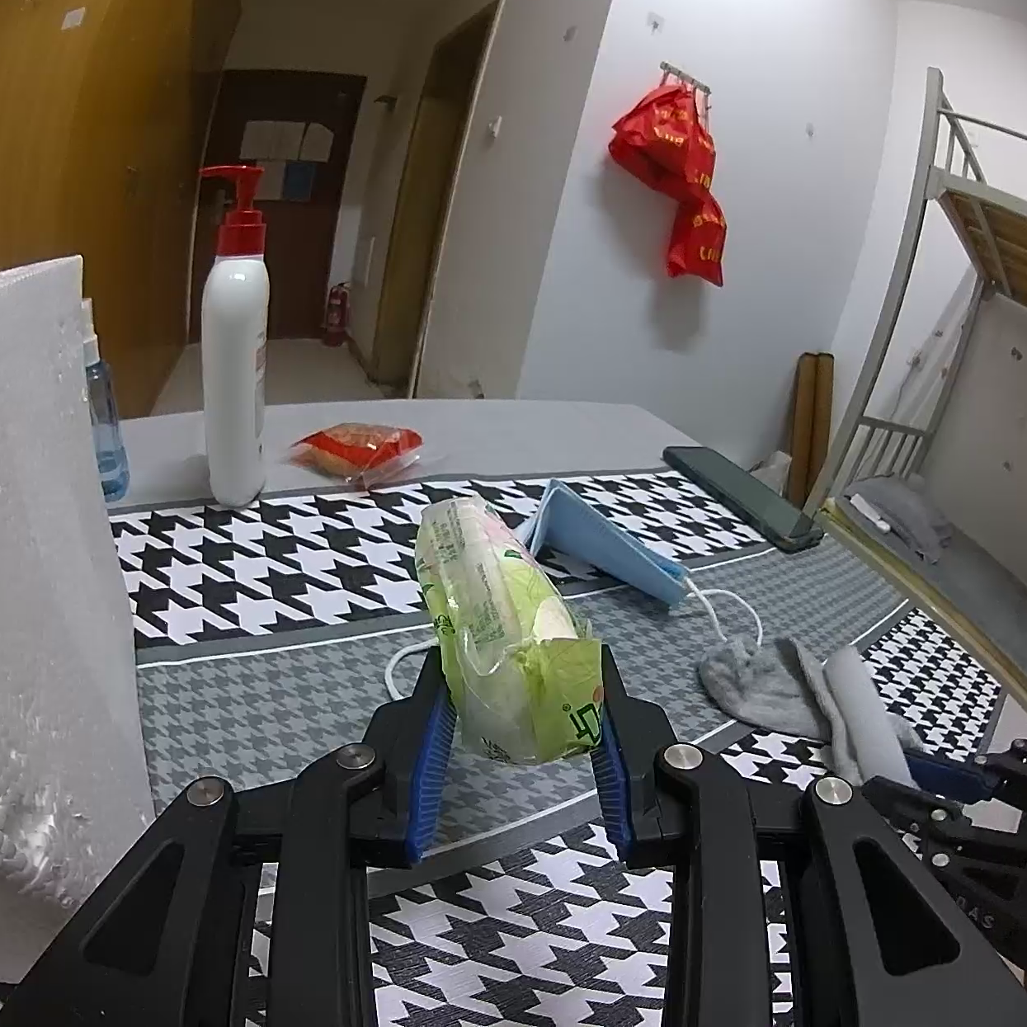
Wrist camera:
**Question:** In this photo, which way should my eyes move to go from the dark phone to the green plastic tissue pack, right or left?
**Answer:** left

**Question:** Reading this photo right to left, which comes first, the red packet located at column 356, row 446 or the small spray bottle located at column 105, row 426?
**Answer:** the red packet

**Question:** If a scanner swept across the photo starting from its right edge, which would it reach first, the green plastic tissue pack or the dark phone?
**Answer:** the dark phone

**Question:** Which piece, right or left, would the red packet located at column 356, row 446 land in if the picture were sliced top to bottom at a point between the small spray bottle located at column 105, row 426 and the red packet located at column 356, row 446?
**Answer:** right

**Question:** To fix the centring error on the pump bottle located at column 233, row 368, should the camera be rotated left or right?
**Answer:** left

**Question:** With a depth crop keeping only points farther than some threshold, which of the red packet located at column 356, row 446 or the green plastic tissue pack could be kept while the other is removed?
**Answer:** the red packet

